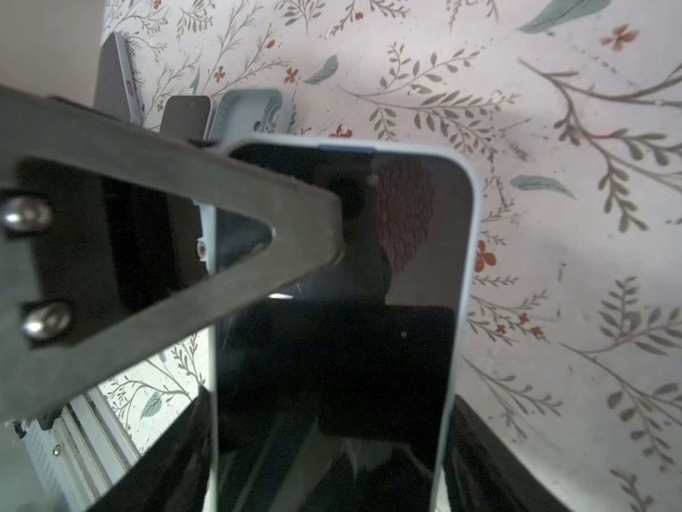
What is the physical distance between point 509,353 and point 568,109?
0.340 ft

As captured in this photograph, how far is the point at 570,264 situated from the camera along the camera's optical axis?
0.406ft

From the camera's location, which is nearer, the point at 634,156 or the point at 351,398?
the point at 351,398

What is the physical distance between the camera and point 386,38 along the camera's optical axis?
0.173 metres

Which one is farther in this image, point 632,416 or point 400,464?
point 632,416

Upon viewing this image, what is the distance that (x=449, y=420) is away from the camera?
0.282 feet

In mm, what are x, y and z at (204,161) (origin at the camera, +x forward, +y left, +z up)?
(58, 28, 18)

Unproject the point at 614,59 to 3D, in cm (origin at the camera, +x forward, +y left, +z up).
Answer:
(12.4, -11.5, 7.8)

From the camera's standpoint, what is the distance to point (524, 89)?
0.451 ft

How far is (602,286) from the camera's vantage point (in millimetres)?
119

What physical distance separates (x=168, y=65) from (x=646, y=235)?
1.251 feet

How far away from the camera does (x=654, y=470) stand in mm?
108

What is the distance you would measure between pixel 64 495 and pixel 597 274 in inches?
18.11

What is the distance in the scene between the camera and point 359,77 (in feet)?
0.585

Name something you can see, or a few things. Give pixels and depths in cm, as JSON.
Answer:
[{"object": "light blue phone case", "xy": [271, 102], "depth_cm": 20.8}]

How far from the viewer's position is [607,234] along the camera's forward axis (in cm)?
12.0

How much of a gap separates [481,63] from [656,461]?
0.170 metres

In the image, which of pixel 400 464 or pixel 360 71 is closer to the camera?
pixel 400 464
